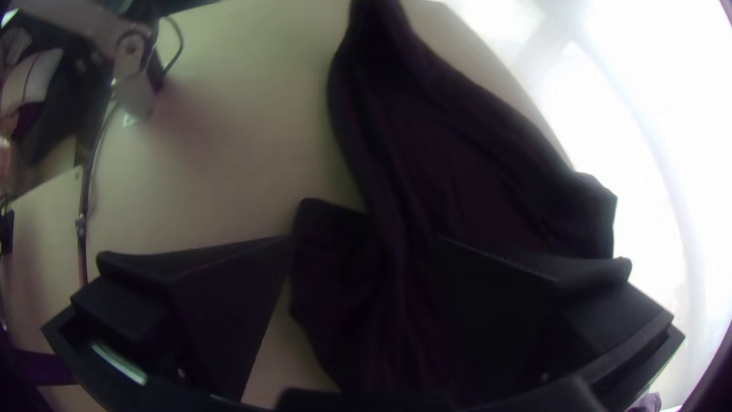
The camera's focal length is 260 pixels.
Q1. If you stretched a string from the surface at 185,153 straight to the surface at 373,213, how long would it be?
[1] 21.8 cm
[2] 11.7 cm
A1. [1] 21.8 cm

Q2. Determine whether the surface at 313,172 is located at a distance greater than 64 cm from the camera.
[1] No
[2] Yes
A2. [1] No

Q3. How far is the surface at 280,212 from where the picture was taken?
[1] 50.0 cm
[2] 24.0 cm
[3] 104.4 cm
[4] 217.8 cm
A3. [2] 24.0 cm

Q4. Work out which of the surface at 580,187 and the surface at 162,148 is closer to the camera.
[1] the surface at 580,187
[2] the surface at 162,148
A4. [2] the surface at 162,148

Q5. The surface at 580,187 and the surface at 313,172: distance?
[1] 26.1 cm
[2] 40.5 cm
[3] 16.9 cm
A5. [2] 40.5 cm

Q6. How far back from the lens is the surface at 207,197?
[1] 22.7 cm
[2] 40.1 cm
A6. [1] 22.7 cm

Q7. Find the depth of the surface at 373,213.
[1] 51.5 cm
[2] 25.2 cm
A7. [2] 25.2 cm

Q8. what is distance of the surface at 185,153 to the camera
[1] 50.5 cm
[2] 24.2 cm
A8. [2] 24.2 cm

